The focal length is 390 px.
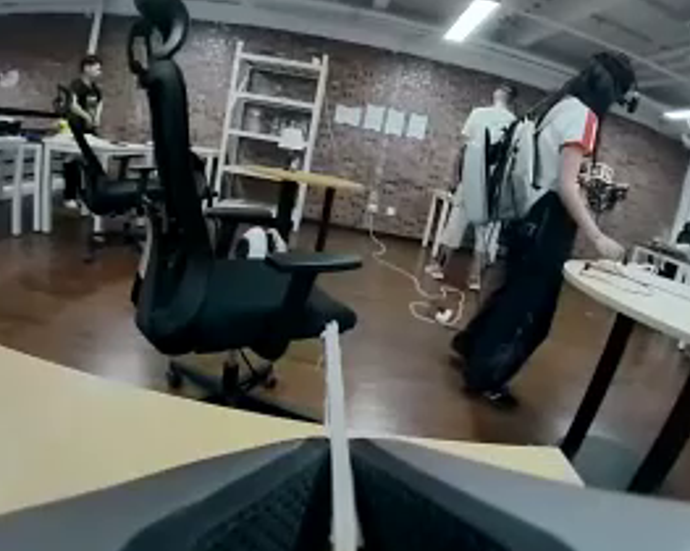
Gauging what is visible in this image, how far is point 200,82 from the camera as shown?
3867 millimetres

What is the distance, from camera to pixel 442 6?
348.8cm

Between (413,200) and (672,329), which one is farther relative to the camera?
(413,200)

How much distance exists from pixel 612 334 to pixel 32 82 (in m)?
5.48

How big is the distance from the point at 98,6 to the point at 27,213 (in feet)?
8.02

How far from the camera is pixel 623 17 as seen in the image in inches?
105.35

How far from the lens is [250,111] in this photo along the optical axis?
12.778 feet

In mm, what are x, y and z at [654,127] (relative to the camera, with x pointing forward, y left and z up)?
(4079, -3903, 1754)

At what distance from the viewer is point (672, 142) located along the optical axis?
4.14 meters

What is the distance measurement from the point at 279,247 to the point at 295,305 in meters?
1.46

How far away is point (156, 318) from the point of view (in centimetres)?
87.0

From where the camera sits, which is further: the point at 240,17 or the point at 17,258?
the point at 240,17

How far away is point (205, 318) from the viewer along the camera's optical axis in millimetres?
895

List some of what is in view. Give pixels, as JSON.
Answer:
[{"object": "person", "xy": [536, 253]}, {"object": "thin white card", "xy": [337, 478]}]

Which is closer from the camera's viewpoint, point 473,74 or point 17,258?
point 17,258

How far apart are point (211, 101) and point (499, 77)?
3.27 meters

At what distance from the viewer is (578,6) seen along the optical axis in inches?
97.73

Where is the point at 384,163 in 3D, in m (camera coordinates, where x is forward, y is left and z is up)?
(4.319, -0.450, 1.246)
